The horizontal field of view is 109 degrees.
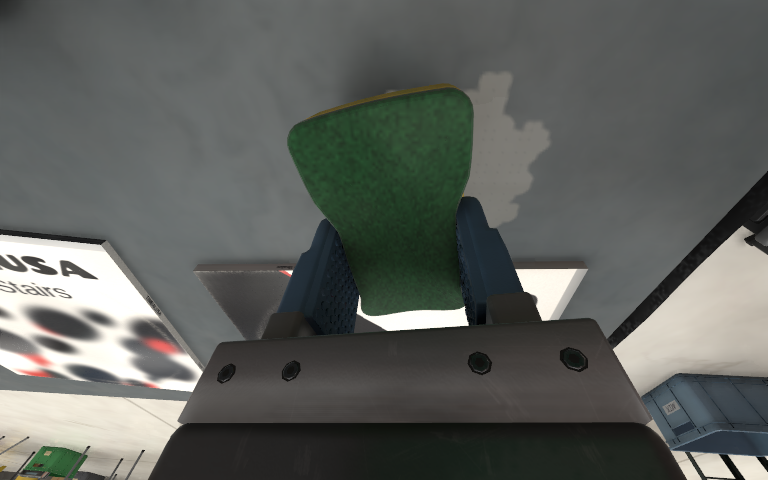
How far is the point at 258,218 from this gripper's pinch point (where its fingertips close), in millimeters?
124

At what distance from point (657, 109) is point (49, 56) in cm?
31.2

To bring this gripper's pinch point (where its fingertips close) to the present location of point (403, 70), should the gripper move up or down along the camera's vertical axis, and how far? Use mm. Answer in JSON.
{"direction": "up", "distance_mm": 83}

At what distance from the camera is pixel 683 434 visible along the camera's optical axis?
1.34 m

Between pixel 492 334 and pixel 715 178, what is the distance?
206 millimetres

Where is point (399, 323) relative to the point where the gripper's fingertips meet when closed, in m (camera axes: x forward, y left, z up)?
(0.135, -0.006, -0.081)

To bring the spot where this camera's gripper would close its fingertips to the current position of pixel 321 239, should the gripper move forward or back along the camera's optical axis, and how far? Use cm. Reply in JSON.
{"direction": "back", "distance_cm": 1.9}

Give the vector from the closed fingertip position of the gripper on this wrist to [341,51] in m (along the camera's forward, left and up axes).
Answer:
(0.001, 0.029, 0.090)

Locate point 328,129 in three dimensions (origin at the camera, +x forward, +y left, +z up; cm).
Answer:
(9.2, 1.9, 3.7)

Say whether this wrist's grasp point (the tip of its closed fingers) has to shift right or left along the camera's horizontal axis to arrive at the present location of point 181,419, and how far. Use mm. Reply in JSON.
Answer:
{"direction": "left", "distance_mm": 55}

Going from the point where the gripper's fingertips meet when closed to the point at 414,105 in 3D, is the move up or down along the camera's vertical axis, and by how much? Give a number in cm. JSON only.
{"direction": "up", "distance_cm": 4.2}

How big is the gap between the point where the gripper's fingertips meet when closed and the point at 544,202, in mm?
110

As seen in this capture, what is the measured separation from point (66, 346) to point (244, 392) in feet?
1.58

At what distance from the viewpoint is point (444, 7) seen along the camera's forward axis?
0.391 feet

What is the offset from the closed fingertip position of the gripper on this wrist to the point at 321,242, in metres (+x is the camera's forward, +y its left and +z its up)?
(-0.021, 0.034, -0.002)

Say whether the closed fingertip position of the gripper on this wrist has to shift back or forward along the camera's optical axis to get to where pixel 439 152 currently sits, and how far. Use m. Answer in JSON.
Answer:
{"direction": "back", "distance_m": 0.038}

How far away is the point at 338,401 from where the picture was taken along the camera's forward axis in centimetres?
5.8

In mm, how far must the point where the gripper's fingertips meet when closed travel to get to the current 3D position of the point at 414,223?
23

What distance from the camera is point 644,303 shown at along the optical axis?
0.831 ft

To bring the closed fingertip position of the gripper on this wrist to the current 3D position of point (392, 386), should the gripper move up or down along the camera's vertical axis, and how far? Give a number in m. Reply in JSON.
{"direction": "down", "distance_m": 0.031}
